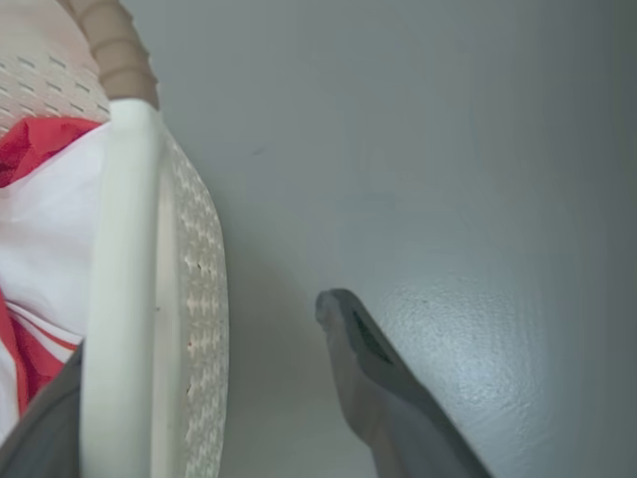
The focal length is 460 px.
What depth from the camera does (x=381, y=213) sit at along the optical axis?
0.215 m

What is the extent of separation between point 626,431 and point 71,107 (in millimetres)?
254

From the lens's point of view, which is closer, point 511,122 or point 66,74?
point 66,74

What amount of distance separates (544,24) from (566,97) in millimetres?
33

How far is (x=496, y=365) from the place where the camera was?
21.0 cm

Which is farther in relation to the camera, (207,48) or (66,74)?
(207,48)

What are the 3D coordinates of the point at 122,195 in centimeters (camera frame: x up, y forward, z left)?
(0.7, 6.6, 3.0)

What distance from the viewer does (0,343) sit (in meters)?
0.147

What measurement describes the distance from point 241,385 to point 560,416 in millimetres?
134

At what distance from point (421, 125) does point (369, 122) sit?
22mm

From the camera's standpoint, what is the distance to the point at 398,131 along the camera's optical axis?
0.713ft

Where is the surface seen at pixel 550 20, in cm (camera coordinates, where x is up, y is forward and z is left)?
(9.1, 21.8, -9.5)

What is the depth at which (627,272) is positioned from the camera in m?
0.209

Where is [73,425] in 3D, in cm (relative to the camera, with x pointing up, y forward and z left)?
(-2.8, 6.0, 3.6)

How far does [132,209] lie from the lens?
0.066 meters

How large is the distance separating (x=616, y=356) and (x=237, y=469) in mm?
166

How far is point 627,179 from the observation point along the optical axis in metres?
0.212

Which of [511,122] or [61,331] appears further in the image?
[511,122]

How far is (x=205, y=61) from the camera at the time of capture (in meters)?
0.220

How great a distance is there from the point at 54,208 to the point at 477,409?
196mm

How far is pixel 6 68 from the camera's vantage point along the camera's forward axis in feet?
0.443
